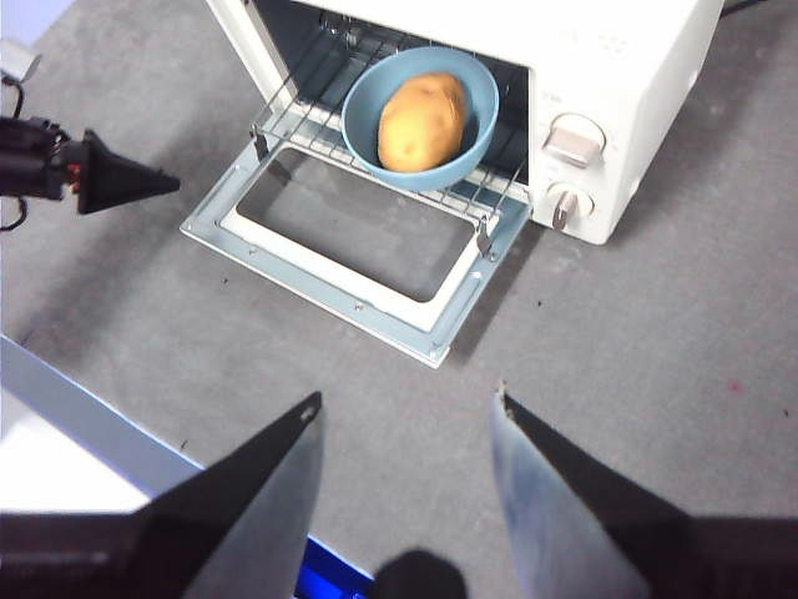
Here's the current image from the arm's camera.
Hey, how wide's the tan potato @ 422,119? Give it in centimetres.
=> 6.4
